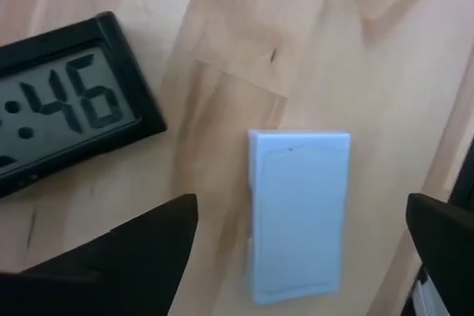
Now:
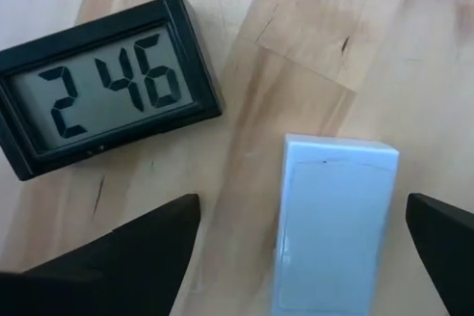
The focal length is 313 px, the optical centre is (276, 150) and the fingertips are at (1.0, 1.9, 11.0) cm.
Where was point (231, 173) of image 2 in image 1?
[179, 186]
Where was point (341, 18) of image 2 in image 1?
[267, 32]
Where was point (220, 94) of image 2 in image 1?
[161, 110]
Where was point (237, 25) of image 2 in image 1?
[170, 42]
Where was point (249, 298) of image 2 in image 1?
[214, 295]
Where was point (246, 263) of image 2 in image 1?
[204, 267]
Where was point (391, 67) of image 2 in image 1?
[315, 74]
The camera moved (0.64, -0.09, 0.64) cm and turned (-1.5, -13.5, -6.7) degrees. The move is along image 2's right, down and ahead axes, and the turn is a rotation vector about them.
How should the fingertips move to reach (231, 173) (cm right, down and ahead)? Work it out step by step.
Match in image 1: (179, 186)
Lens distortion: small
Corrected for the turn = (179, 186) rotated by (1.5, 13.5, 6.7) degrees = (253, 169)
Disparity in x = 253 - 231 = 22 px
Pixels from centre = 253 - 276 = -23 px
Depth = (focal length · move right - pixels from centre · move ahead) / disparity = (313 · 0.64 - (-23) · 0.64) / 22 = (200.32 - (-14.72)) / 22 = 215.04 / 22 = 9.8 cm
Right of the camera = (x - centre x) · depth / focal length = (231 - 276) · 9.8 / 313 = -1.4 cm
Down from the camera = (y - centre y) · depth / focal length = (173 - 150) · 9.8 / 313 = 0.7 cm
From the fingertips = (right, down, depth) - fingertips = (-1.4, 0.7, 9.8) - (1.0, 1.9, 11.0) = (-2.4, -1.2, -1.2) cm
Is that point where the fingertips would close? maybe
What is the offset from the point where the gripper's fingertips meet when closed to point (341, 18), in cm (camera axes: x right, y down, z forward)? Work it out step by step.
Match in image 1: (267, 32)
Lens distortion: small
Corrected for the turn = (267, 32) rotated by (1.5, 13.5, 6.7) degrees = (357, 23)
Disparity in x = 357 - 341 = 16 px
Pixels from centre = 357 - 276 = 81 px
Depth = (focal length · move right - pixels from centre · move ahead) / disparity = (313 · 0.64 - 81 · 0.64) / 16 = (200.32 - 51.84) / 16 = 148.48 / 16 = 9.3 cm
Right of the camera = (x - centre x) · depth / focal length = (341 - 276) · 9.3 / 313 = 1.9 cm
Down from the camera = (y - centre y) · depth / focal length = (18 - 150) · 9.3 / 313 = -3.9 cm
From the fingertips = (right, down, depth) - fingertips = (1.9, -3.9, 9.3) - (1.0, 1.9, 11.0) = (0.9, -5.8, -1.7) cm
Is that point where the fingertips would close? no
